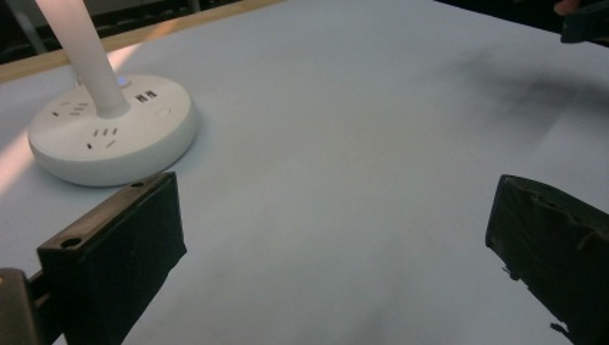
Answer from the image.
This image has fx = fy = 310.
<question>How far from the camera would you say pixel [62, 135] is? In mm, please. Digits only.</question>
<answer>220</answer>
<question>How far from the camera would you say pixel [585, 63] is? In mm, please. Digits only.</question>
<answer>386</answer>
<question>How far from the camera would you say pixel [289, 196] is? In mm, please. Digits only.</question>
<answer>228</answer>
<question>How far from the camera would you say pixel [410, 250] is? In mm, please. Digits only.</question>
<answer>201</answer>
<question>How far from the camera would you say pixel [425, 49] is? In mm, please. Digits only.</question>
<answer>407</answer>
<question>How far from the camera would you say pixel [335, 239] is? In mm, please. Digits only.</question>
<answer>205</answer>
